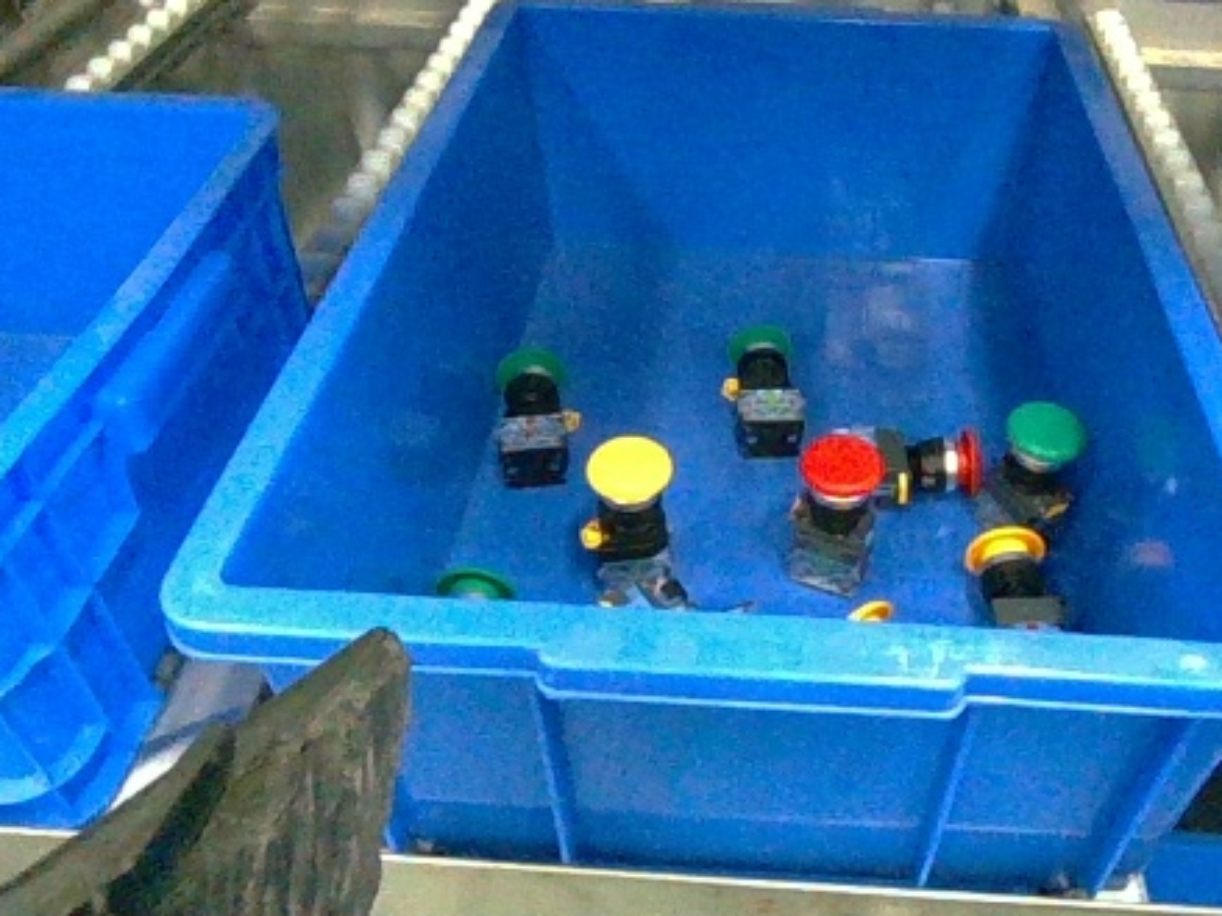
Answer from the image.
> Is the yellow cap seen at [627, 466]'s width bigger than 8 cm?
no
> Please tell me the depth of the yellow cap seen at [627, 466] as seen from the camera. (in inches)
about 20.6 in
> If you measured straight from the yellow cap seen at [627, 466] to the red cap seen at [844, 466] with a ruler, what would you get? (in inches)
about 4.0 in
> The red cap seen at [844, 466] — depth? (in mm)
about 520 mm
